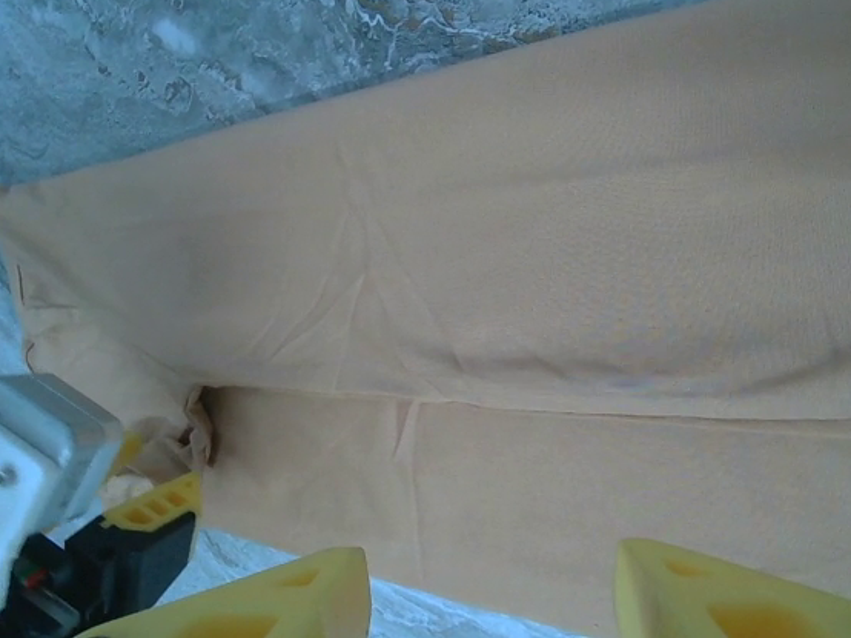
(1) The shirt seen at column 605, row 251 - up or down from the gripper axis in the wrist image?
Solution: up
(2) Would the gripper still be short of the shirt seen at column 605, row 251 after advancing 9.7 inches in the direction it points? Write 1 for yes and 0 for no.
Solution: 0
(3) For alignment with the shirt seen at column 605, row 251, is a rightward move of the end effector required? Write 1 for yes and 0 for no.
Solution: 1
